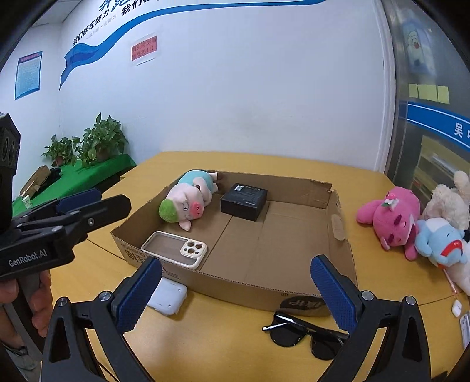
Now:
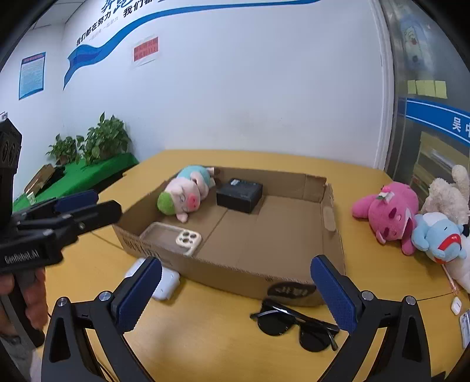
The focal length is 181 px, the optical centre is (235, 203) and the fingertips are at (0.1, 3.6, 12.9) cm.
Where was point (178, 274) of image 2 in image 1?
[185, 287]
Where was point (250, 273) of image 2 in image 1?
[264, 288]
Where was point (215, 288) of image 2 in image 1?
[225, 301]
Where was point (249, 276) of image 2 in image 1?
[262, 291]
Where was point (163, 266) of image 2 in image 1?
[169, 279]
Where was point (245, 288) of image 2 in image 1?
[256, 301]
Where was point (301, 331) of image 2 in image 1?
[313, 341]
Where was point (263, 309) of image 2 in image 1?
[275, 321]
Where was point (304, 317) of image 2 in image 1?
[315, 327]
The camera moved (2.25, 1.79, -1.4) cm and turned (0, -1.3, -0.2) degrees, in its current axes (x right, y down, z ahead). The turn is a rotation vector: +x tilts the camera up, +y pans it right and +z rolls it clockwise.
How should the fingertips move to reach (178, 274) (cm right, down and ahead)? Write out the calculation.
Match in image 1: (185, 287)
Lens distortion: too large to triangulate
Depth ≈ 29.7 cm
Right of the camera ≈ -10.2 cm
Down from the camera ≈ 12.6 cm
Offset = (right, down, depth) - fingertips = (-10.2, 12.6, 29.7) - (0.1, 3.6, 12.9) = (-10.3, 9.0, 16.8) cm
Is that point where the fingertips would close? no
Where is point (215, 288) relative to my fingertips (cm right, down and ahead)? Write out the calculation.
Match in image 1: (225, 301)
Lens distortion: significant, but it mostly cancels in the depth
Corrected for the turn = (225, 301) rotated by (0, 1.3, 0.2) degrees = (229, 301)
Disparity in x = 229 - 215 = 14 px
Pixels from centre = 229 - 235 = -6 px
Depth = (focal length · move right - pixels from centre · move ahead) / disparity = (181 · 2.25 - (-6) · (-1.4)) / 14 = (407.25 - 8.4) / 14 = 398.85 / 14 = 28.5 cm
Right of the camera ≈ -3.4 cm
Down from the camera ≈ 14.6 cm
Offset = (right, down, depth) - fingertips = (-3.4, 14.6, 28.5) - (0.1, 3.6, 12.9) = (-3.5, 11.0, 15.6) cm
Is that point where the fingertips would close? no
